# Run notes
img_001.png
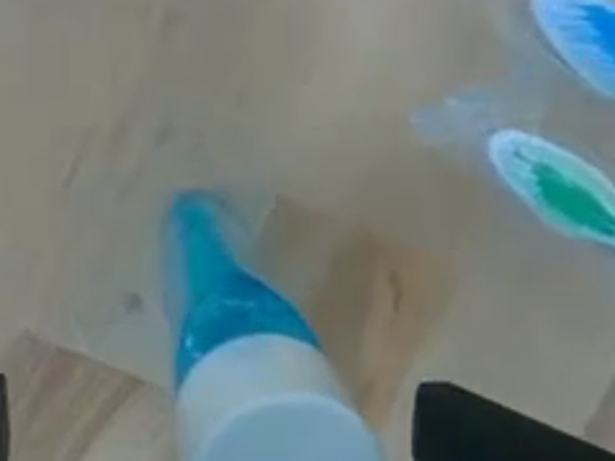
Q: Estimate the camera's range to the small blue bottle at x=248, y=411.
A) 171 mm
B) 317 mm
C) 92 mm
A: C) 92 mm
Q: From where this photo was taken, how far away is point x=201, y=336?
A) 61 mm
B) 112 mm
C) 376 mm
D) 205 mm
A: B) 112 mm
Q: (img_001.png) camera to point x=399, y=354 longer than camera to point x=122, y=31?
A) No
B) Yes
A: B) Yes
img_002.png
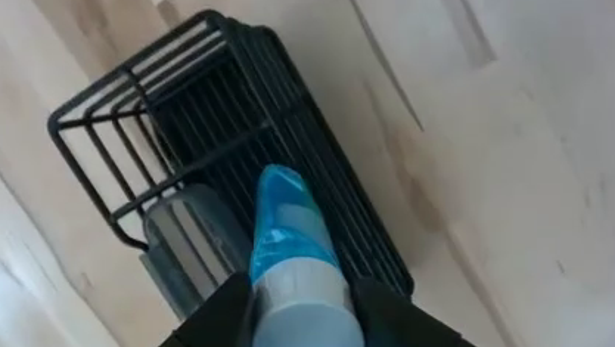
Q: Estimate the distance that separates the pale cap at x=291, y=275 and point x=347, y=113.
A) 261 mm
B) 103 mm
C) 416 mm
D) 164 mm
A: D) 164 mm
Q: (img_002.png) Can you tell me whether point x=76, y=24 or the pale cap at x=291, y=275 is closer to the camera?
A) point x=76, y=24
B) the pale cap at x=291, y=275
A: B) the pale cap at x=291, y=275
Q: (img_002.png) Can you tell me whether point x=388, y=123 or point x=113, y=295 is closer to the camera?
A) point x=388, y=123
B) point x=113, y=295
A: A) point x=388, y=123
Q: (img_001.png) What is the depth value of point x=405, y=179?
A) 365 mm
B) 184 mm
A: B) 184 mm
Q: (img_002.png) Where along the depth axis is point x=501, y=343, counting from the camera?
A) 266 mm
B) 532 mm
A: A) 266 mm
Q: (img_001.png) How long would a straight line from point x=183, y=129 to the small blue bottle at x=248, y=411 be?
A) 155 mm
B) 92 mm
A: B) 92 mm
